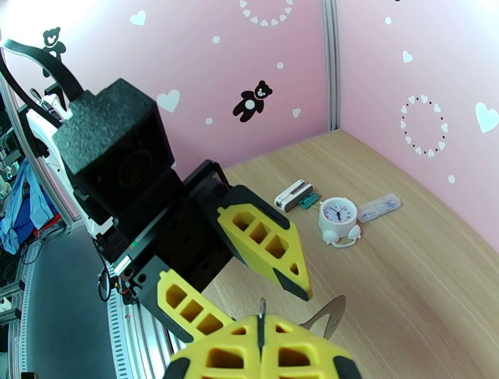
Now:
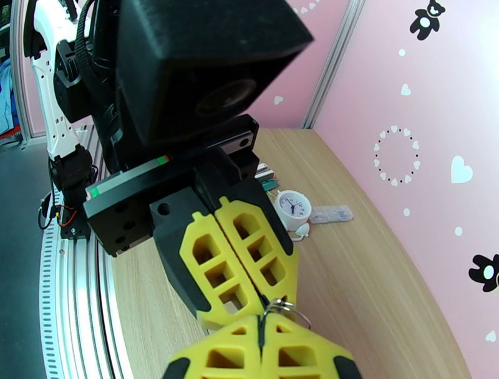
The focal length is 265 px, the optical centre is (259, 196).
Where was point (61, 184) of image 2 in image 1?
[110, 257]
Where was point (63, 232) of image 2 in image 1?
[125, 299]
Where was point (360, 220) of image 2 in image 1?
[410, 204]
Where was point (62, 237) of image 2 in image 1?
[125, 303]
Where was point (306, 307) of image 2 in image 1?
[373, 308]
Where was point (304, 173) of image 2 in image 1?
[342, 175]
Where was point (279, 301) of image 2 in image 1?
moved
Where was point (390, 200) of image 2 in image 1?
[433, 172]
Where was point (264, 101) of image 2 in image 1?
[284, 119]
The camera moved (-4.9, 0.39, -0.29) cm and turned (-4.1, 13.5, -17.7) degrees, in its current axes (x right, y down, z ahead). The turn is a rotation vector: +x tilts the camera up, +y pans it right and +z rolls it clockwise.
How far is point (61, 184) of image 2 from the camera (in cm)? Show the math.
Same point in image 1: (110, 257)
Lens distortion: too large to triangulate
Depth by eye: about 36.7 cm
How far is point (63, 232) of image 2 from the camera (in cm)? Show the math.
Same point in image 1: (125, 299)
Lens distortion: too large to triangulate
Depth by eye: about 39.9 cm
